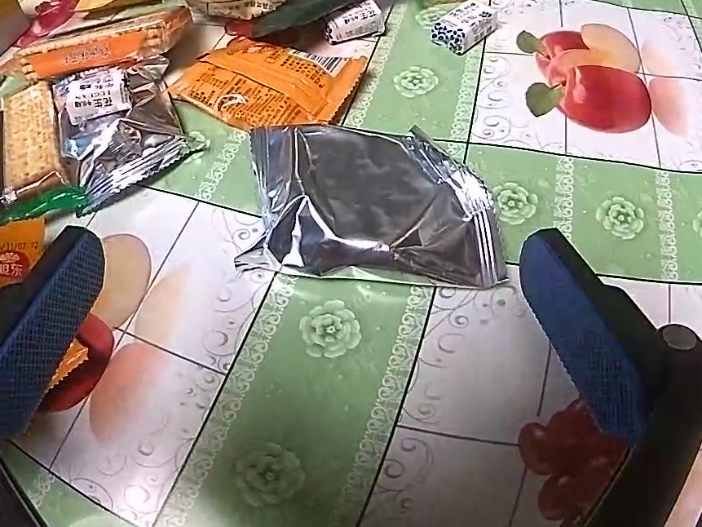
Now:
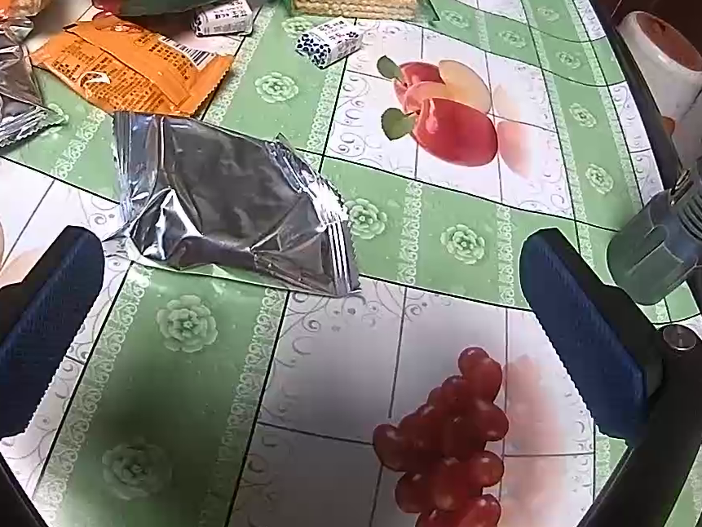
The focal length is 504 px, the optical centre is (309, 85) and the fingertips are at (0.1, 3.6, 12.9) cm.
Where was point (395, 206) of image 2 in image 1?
[546, 186]
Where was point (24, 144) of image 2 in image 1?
[168, 173]
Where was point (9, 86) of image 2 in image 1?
[146, 121]
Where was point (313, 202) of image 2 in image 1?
[456, 192]
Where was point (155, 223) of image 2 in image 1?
[291, 232]
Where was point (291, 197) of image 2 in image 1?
[430, 189]
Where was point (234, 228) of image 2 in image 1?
[372, 228]
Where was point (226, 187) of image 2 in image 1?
[361, 187]
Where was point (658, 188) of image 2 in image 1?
out of view
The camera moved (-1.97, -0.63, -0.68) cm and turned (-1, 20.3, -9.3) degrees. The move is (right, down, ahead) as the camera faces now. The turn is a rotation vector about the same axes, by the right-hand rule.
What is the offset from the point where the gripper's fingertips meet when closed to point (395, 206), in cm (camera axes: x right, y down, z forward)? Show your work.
Match in image 1: (546, 186)
Lens distortion: too large to triangulate
Estimated depth ≈ 22.0 cm
Right of the camera ≈ 3.9 cm
Down from the camera ≈ 5.5 cm
Offset = (right, down, depth) − fingertips = (3.9, 5.5, 22.0) − (0.1, 3.6, 12.9) = (3.8, 1.9, 9.1) cm
Between the fingers? no
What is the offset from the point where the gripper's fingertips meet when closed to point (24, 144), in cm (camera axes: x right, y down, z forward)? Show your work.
Match in image 1: (168, 173)
Lens distortion: too large to triangulate
Estimated depth ≈ 19.8 cm
Right of the camera ≈ -12.7 cm
Down from the camera ≈ 2.7 cm
Offset = (right, down, depth) − fingertips = (-12.7, 2.7, 19.8) − (0.1, 3.6, 12.9) = (-12.8, -0.9, 6.9) cm
Between the fingers? no
